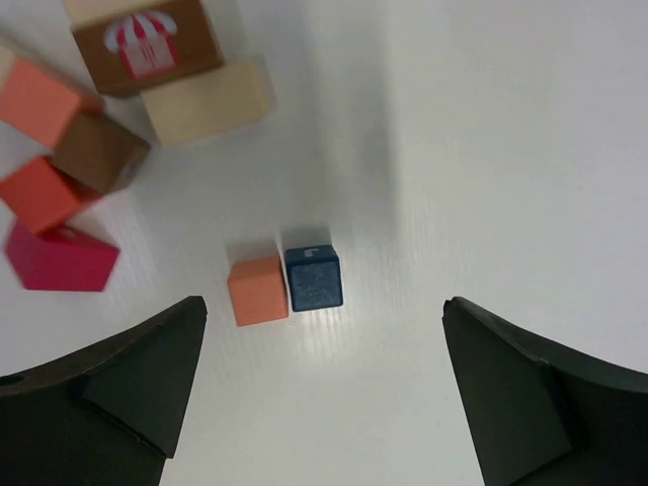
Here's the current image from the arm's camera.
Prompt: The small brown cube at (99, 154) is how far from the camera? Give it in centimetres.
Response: 19.0 centimetres.

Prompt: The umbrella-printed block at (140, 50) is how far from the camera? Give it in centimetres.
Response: 18.1 centimetres.

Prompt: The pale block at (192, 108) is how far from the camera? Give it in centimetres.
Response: 20.2 centimetres.

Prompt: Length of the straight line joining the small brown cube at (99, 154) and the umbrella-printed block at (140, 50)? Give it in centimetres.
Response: 5.2 centimetres.

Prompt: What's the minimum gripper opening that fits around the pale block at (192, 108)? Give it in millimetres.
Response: 29 millimetres.

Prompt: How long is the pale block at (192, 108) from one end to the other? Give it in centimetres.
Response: 6.4 centimetres.

